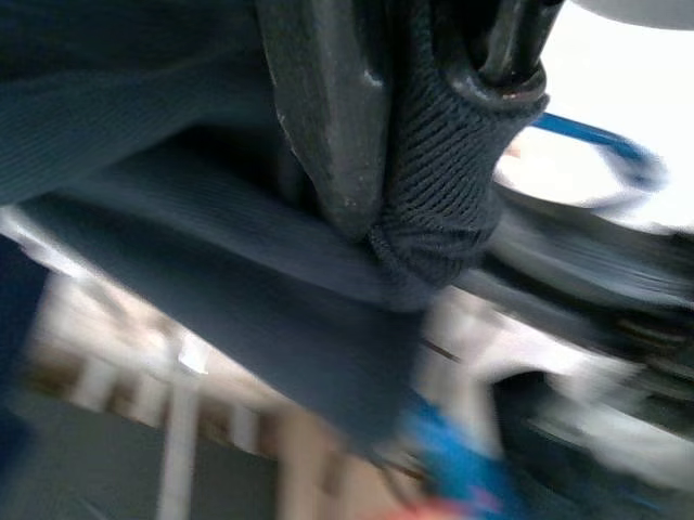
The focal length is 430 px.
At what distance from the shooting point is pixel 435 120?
2.24 inches

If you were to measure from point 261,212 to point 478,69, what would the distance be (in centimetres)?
4.9

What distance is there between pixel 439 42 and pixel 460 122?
0.034 feet

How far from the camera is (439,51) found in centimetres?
5.5

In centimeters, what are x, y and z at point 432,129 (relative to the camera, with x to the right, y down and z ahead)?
(1.1, -1.9, 5.8)

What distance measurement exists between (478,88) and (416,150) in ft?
0.036

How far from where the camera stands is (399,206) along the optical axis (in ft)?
0.229

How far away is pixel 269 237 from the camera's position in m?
0.090

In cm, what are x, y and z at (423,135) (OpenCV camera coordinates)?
(1.0, -1.8, 5.8)

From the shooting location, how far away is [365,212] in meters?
0.073

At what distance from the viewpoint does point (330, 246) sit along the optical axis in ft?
0.290

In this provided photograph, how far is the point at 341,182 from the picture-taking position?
0.068 m

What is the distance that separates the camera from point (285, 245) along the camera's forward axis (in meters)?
0.092

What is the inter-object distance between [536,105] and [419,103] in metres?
0.016

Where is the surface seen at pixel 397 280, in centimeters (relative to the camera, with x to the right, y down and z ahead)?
(1.0, 0.3, 8.9)

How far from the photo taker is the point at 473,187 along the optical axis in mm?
63
